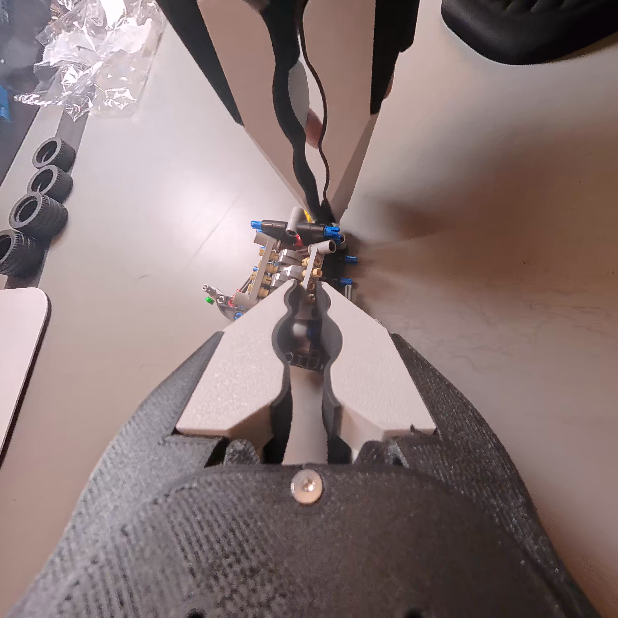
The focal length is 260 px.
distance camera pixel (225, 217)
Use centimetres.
Roughly 21.8 cm.
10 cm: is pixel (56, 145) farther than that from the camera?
Yes
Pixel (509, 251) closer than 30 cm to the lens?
Yes
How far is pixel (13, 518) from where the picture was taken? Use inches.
7.4 in.
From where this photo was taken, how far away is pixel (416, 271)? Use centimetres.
I'd estimate 16.6 cm.
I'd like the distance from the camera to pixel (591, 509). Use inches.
Somewhere near 4.6 in.
